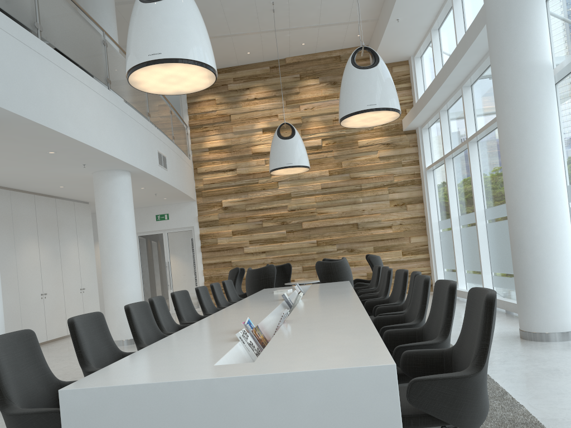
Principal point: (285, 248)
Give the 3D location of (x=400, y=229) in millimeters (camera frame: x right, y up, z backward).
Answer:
(3033, 501, -13089)

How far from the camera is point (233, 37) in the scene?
471 inches

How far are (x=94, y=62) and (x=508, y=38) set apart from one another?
5.80 meters

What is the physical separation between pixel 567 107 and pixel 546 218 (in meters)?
1.59

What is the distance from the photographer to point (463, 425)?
7.55 ft

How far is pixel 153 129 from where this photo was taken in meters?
9.98

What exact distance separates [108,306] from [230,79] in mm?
7753

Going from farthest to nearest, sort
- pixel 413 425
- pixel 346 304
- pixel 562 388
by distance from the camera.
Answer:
pixel 346 304, pixel 562 388, pixel 413 425

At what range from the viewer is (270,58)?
44.2ft

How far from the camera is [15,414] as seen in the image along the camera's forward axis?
2358mm

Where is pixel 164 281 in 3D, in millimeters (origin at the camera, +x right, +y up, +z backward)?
(-3456, -938, -14091)

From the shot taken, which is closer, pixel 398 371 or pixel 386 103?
pixel 398 371

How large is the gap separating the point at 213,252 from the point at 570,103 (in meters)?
9.67

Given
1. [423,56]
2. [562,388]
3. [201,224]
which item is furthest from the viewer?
[201,224]

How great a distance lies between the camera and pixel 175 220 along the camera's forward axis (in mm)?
13942

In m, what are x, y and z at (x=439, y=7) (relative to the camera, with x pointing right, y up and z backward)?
(3.22, 5.04, -10.36)

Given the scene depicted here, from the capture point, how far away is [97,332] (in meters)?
3.65

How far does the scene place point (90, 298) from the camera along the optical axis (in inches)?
463

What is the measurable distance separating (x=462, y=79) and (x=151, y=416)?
9.16 m

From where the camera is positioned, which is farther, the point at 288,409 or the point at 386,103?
the point at 386,103

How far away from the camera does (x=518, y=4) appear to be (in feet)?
18.5

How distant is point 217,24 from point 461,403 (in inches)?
431
